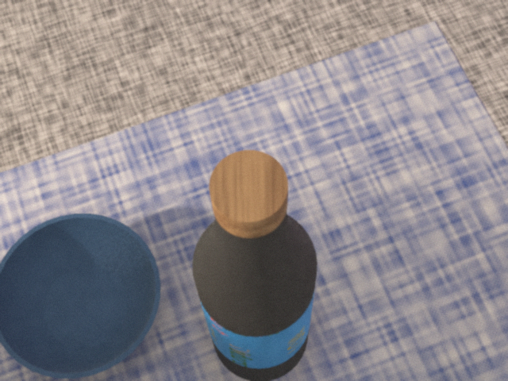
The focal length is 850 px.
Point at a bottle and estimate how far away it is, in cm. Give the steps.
Location: (255, 269)
Edge pixels: (192, 258), (315, 272)
Size in pixels = √((315 − 192)² + (272 − 258)²) = 124 px
Real size ≈ 5.8 cm
Distance = focal length × real size ÷ size in pixels = 850 × 5.8 ÷ 124 = 39.8 cm
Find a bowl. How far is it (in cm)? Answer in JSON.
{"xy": [77, 295], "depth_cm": 54.1}
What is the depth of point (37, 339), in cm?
52.4
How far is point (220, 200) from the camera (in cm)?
31.8
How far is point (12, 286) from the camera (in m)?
0.53
